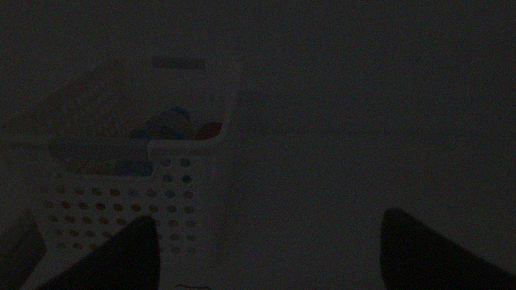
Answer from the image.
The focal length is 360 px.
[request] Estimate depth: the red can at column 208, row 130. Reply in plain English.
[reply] From the lens, the red can at column 208, row 130 is about 51 cm away.
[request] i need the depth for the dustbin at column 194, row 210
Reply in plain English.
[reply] Seen from the camera, the dustbin at column 194, row 210 lies at a depth of 31 cm.
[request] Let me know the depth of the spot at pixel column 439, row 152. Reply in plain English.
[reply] The depth of the spot at pixel column 439, row 152 is 62 cm.
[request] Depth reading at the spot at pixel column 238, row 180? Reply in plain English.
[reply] In this image, the depth of the spot at pixel column 238, row 180 is roughly 52 cm.
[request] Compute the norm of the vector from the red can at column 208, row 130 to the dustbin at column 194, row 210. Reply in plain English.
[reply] The 3D distance between the red can at column 208, row 130 and the dustbin at column 194, row 210 comes to 22 cm.
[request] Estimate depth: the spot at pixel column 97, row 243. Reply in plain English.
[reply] The spot at pixel column 97, row 243 has a depth from the camera of 34 cm.
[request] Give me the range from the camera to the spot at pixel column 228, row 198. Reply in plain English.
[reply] The scene depth at the spot at pixel column 228, row 198 is 48 cm.
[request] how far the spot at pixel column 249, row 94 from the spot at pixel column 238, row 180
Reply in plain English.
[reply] Taking depth into account, the spot at pixel column 249, row 94 and the spot at pixel column 238, row 180 are 17 cm apart.
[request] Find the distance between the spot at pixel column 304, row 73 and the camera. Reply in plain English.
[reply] Seen from the camera, the spot at pixel column 304, row 73 lies at a depth of 61 cm.
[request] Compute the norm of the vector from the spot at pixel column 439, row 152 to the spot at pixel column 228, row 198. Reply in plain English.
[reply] Taking depth into account, the spot at pixel column 439, row 152 and the spot at pixel column 228, row 198 are 38 cm apart.
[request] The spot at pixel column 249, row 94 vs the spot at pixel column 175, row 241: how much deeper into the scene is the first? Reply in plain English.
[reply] The depth of the spot at pixel column 249, row 94 exceeds that of the spot at pixel column 175, row 241 by 29 cm.
